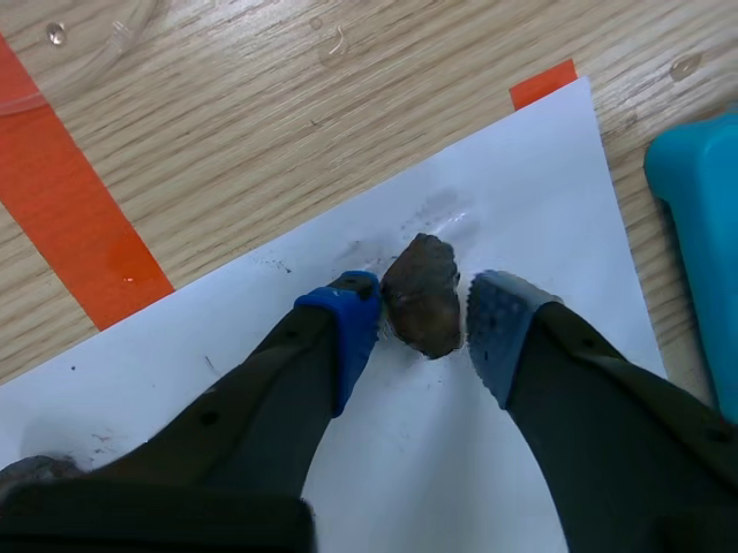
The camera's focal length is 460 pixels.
The depth of the spot at (316, 196) is 4.3 in.
Measured from the camera, the spot at (63, 95) is 3.7 in away.
Measured point to point, the spot at (55, 104) and the spot at (63, 95) are 0.1 in apart.
